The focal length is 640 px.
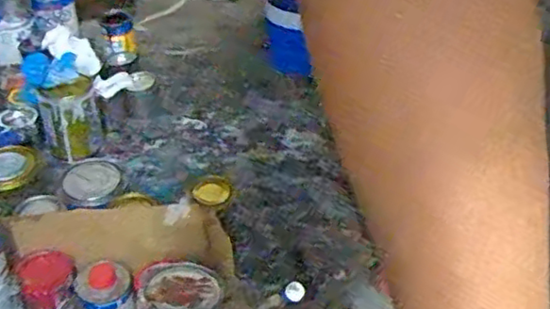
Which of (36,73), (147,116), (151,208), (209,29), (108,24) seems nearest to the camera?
(151,208)

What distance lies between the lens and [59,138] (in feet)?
3.557

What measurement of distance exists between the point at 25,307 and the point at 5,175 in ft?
0.884

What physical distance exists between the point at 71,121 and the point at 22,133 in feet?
0.316

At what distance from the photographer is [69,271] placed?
812 millimetres

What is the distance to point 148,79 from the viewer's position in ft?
4.091

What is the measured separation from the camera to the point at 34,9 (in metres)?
1.345

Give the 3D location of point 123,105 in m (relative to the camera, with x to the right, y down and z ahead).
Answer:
(-0.287, -0.092, 1.190)

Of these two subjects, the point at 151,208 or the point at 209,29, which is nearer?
the point at 151,208

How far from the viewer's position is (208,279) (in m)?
0.759

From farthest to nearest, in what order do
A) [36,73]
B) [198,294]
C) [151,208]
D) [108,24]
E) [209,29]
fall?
1. [209,29]
2. [108,24]
3. [36,73]
4. [151,208]
5. [198,294]

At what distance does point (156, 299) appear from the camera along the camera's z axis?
0.727m

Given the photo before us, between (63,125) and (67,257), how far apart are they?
1.150 ft

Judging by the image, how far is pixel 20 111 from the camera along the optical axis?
1154 millimetres

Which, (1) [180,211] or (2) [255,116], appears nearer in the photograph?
(1) [180,211]

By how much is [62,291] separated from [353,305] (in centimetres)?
36.9

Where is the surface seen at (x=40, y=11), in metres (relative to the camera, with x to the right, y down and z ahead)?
(-0.510, -0.311, 1.351)

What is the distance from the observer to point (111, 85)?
3.943 ft

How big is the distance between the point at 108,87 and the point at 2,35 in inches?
10.79

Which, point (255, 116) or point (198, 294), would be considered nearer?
point (198, 294)

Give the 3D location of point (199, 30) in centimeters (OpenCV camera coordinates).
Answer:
(-17.7, -29.0, 148.7)

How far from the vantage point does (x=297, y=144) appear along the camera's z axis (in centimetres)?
121.2

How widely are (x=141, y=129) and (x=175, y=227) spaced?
0.399 m
